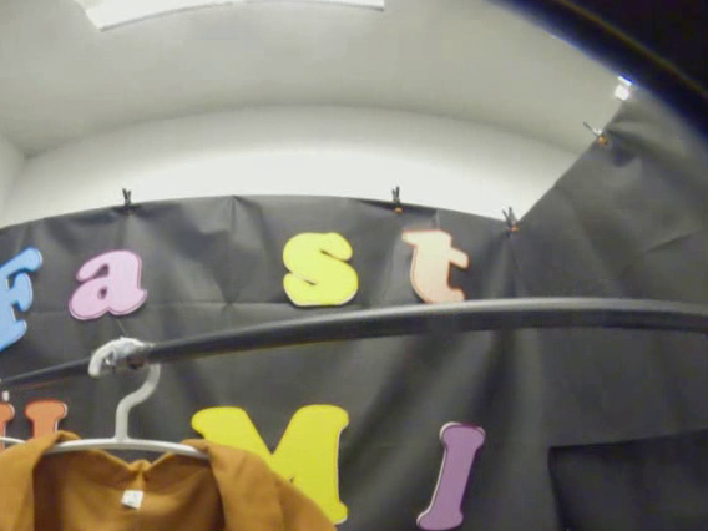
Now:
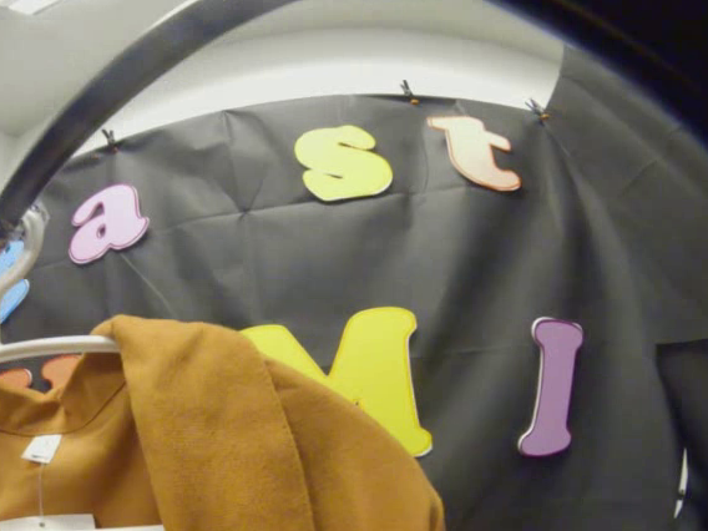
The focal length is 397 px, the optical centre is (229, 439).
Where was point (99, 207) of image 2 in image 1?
[104, 268]
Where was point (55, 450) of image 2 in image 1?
[141, 500]
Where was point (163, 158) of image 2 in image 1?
[171, 234]
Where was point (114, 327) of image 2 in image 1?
[206, 446]
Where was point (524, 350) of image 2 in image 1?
[432, 447]
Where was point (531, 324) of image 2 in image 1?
[441, 428]
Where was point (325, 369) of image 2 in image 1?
[271, 450]
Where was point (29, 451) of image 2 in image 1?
[124, 499]
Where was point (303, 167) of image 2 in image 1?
[286, 270]
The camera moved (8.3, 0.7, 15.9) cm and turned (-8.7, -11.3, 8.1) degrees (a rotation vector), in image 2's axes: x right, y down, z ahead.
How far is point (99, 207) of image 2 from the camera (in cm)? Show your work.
Same point in image 1: (104, 268)
Lens distortion: too large to triangulate
Estimated depth ≈ 80.6 cm
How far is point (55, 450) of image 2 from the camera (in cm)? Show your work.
Same point in image 1: (141, 500)
Lens distortion: too large to triangulate
Estimated depth ≈ 17.9 cm
